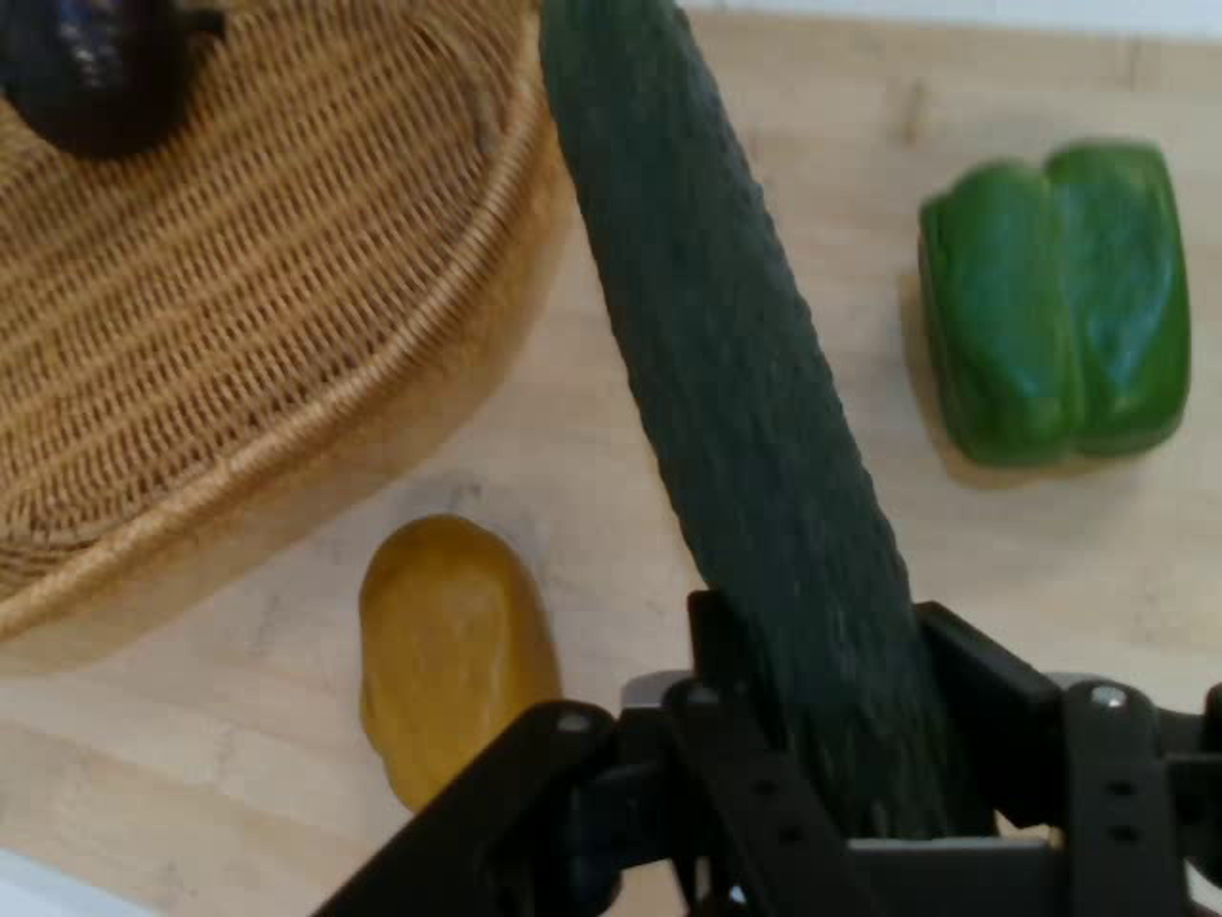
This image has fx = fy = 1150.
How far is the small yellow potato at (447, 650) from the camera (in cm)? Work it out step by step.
Real size ~ 6.0 cm
Opposite edges: (361, 691), (542, 606)
Apparent size = sqrt((542 - 361)**2 + (691 - 606)**2) = 200 px
Depth = focal length * real size / apparent size = 1150 * 6.0 / 200 = 34.5 cm
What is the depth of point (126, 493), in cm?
43.1
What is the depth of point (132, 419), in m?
0.44
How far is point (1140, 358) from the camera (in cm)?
29.3
